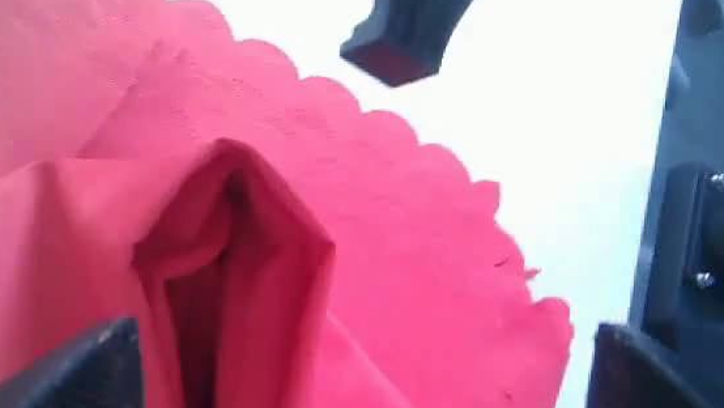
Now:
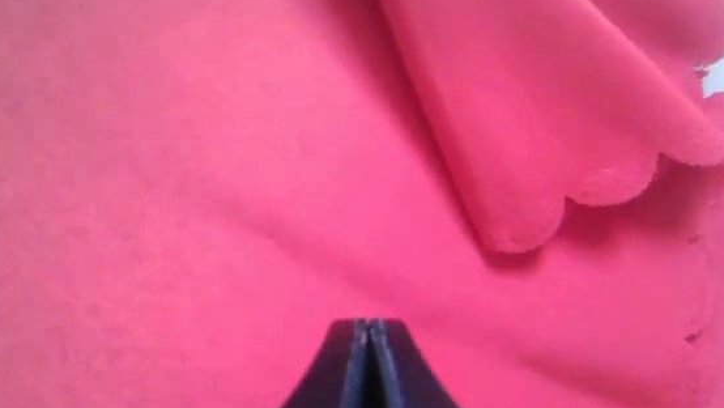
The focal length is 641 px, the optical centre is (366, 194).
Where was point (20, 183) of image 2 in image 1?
hidden
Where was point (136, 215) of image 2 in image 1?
out of view
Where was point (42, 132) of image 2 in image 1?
hidden
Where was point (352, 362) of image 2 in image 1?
on the gripper
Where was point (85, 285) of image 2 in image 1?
out of view
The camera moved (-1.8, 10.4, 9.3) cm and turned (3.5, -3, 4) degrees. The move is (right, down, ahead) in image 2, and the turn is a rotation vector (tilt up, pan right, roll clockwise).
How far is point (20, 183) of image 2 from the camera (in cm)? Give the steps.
Same point in image 1: hidden, so can't triangulate
Depth by eye: about 15.8 cm
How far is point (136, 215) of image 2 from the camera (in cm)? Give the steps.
Same point in image 1: out of view, so can't triangulate
Depth by eye: about 16.5 cm
